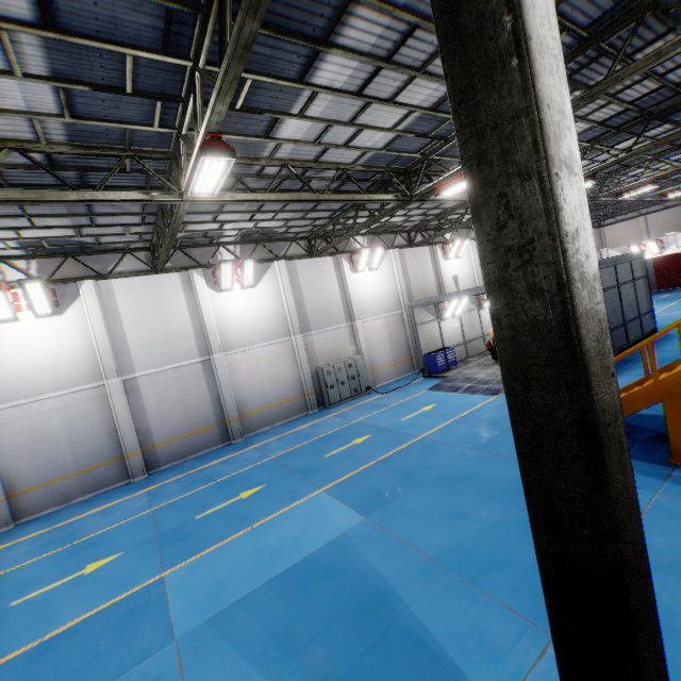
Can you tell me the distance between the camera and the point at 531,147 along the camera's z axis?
5.30 feet

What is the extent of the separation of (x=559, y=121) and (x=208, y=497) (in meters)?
11.9

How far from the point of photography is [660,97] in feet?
35.8

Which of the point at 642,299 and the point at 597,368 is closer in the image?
the point at 597,368

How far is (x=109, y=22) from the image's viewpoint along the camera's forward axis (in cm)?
469

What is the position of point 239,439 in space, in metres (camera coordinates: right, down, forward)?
(-4.61, 4.56, 15.60)

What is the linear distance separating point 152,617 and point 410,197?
13.0 m

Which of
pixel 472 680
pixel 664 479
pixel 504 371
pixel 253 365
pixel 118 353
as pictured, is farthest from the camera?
pixel 253 365

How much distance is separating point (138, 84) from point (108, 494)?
1328cm

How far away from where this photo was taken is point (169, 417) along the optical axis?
14.3 metres

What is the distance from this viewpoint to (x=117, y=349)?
13.5m

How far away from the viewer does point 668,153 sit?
56.7ft

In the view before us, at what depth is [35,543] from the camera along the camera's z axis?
1005 cm

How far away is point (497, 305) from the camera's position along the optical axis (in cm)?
193

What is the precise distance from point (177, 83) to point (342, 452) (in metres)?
10.6

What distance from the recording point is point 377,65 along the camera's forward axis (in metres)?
6.66

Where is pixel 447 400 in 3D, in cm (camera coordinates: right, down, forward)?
(465, 262, 1481)

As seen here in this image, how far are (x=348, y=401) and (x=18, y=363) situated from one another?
13.6 metres

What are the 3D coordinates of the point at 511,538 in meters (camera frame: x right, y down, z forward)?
(3.07, 3.57, 6.12)

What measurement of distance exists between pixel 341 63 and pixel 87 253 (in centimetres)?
1206

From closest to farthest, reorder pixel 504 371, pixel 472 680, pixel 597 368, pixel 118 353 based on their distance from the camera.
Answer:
pixel 597 368
pixel 504 371
pixel 472 680
pixel 118 353

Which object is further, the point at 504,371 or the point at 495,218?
the point at 504,371
